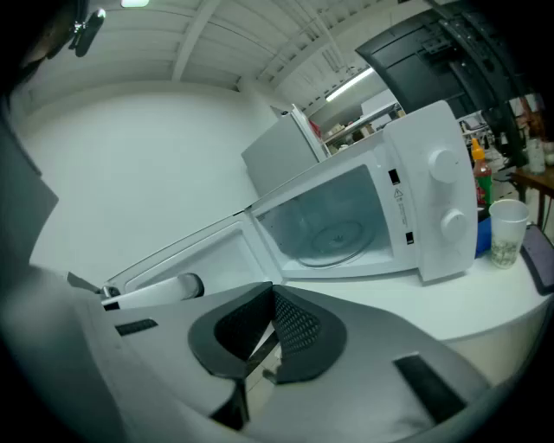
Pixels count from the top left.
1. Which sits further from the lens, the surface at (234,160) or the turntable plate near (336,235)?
the surface at (234,160)
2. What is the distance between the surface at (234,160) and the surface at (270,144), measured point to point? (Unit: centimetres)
roughly 36.8 cm
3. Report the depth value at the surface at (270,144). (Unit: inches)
roughly 33.9 in
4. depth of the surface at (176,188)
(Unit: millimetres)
roughly 677 mm
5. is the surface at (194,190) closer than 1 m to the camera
yes
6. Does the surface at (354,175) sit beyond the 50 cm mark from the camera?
no
